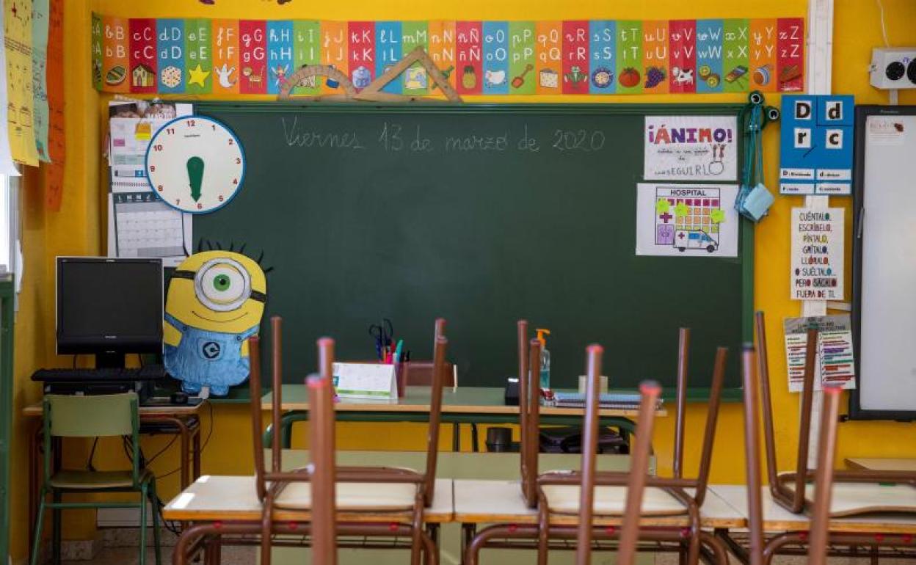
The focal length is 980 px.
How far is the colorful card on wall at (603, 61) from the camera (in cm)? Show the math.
Opposite edges: (603, 20), (603, 93)
Physical span ≈ 34.1 cm
Span in the image = 93 - 20 = 73 px
Depth = focal length × physical span / span in the image = 980 × 34.1 / 73 = 457.8 cm
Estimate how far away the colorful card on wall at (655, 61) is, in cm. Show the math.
Opposite edges: (655, 20), (655, 93)
Physical span ≈ 34.0 cm
Span in the image = 93 - 20 = 73 px
Depth = focal length × physical span / span in the image = 980 × 34.0 / 73 = 456.4 cm
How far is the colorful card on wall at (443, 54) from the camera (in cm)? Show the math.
Opposite edges: (452, 20), (452, 87)
Physical span ≈ 31.2 cm
Span in the image = 87 - 20 = 67 px
Depth = focal length × physical span / span in the image = 980 × 31.2 / 67 = 456.4 cm
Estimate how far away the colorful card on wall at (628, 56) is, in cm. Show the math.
Opposite edges: (629, 21), (629, 93)
Physical span ≈ 33.8 cm
Span in the image = 93 - 21 = 72 px
Depth = focal length × physical span / span in the image = 980 × 33.8 / 72 = 460.1 cm
